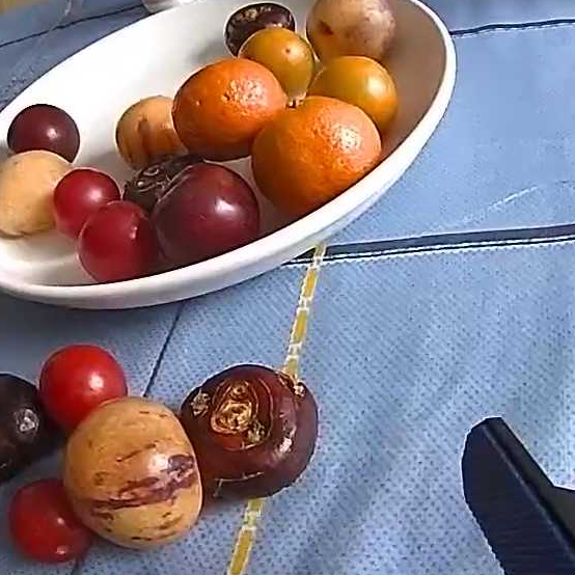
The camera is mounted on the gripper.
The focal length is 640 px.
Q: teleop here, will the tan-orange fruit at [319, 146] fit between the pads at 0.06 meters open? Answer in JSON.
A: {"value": true}
